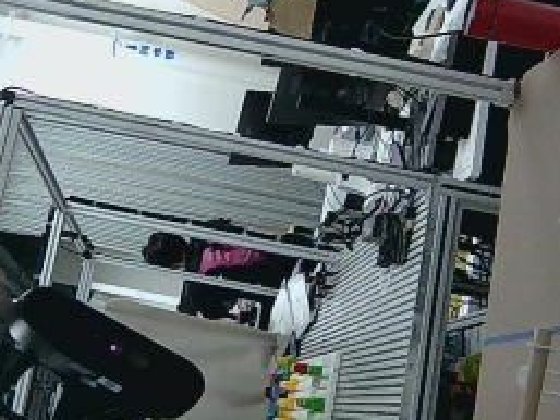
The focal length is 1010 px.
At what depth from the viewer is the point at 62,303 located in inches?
17.09

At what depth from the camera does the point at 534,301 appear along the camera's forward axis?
131.3cm

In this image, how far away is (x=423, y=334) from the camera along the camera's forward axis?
2.081 m

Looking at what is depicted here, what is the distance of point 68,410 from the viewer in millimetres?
431

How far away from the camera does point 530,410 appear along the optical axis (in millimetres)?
771

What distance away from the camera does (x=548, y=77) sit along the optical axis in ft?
4.690

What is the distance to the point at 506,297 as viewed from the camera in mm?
1435

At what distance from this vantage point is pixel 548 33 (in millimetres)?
1411
